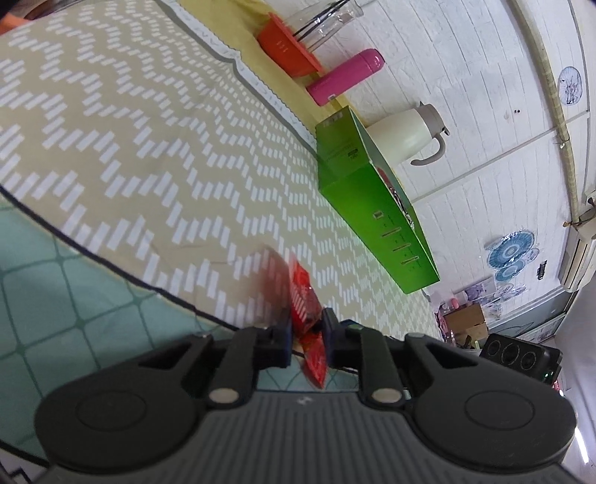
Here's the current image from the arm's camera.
How far back from the lens is the point at x=103, y=84? -> around 4.2 inches
I need to know which is nearer the camera, the pink bottle @ x=344, y=76 or the orange basket @ x=288, y=48. -> the orange basket
the depth at the green box @ x=373, y=208? -> around 13.0 inches
What's the depth of the zigzag-patterned table mat @ x=148, y=149 in this frame? -> around 5.0 inches
How far off is the point at x=416, y=286 from whoever took this picture? -> around 17.8 inches
